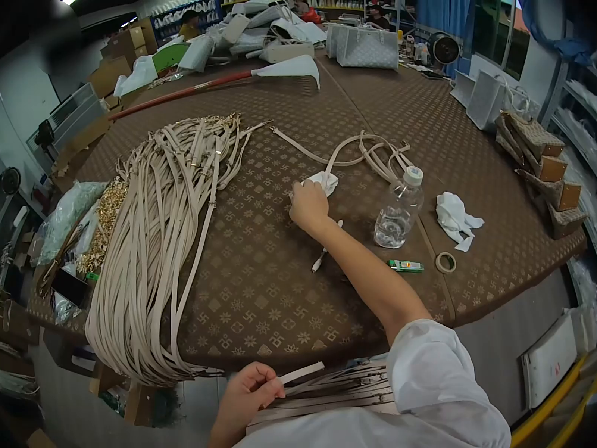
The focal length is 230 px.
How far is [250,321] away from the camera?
383 millimetres

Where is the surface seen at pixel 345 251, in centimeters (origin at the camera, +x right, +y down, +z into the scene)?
(7.5, 4.3, 35.6)

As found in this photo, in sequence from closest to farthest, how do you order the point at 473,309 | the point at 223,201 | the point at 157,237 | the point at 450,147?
1. the point at 473,309
2. the point at 157,237
3. the point at 223,201
4. the point at 450,147

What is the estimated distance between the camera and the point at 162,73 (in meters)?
1.342

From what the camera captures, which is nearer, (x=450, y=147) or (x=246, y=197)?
(x=246, y=197)

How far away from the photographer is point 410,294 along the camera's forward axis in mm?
276

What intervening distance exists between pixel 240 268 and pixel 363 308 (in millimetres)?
250

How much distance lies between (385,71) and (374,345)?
1467 mm

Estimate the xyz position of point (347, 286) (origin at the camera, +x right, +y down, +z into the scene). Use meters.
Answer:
(0.091, 0.116, 0.407)

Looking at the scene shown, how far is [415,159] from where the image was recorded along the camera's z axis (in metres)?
0.609

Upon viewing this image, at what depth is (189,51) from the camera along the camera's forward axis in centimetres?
113.7

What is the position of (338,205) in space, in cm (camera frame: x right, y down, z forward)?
(9.1, -4.1, 51.5)

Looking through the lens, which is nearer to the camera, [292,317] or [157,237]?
[292,317]

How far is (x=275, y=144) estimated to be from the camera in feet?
2.173

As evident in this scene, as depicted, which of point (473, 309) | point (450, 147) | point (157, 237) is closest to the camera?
point (473, 309)

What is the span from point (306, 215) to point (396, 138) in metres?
0.486

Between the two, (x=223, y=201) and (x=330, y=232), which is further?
(x=223, y=201)

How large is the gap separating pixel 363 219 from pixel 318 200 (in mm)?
129

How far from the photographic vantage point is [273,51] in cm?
108.8

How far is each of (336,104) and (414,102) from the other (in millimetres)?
398

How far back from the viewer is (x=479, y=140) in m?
0.691

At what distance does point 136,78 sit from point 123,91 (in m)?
0.198

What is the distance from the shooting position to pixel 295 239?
474 millimetres
